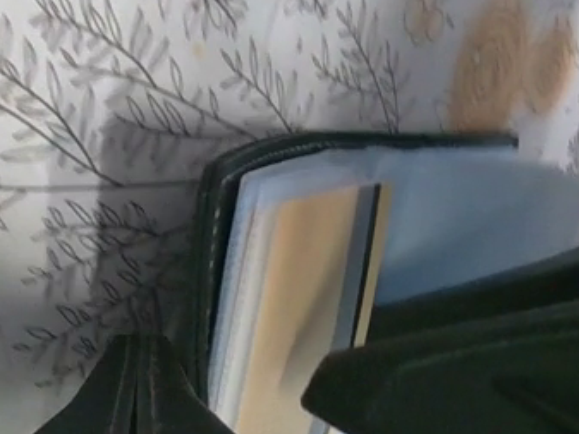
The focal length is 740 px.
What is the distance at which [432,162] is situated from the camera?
21.1 cm

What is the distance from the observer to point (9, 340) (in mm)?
124

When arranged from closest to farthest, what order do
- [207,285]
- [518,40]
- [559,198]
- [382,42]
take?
[207,285]
[382,42]
[518,40]
[559,198]

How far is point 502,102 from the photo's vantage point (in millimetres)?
242

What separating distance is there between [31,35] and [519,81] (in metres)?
0.174

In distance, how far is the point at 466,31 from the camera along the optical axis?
0.702 feet

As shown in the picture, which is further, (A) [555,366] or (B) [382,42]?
(B) [382,42]

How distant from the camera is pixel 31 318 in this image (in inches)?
4.99

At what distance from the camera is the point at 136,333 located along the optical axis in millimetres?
148

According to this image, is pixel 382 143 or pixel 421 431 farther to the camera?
pixel 382 143

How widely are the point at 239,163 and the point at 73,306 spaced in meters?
0.043

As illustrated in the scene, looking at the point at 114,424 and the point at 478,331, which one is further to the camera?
the point at 478,331

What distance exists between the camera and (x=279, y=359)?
0.553ft

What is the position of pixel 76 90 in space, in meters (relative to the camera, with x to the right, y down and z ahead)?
(-0.036, -0.021, 0.121)

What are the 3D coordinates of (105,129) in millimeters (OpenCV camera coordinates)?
(-33, -16, 128)

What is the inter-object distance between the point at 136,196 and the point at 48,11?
0.039 meters

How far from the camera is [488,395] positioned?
0.149 meters

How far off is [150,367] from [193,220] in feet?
0.137

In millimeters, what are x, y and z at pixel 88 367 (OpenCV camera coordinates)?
(-40, 30, 141)

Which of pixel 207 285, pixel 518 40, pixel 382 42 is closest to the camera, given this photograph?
pixel 207 285

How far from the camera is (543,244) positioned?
0.299m
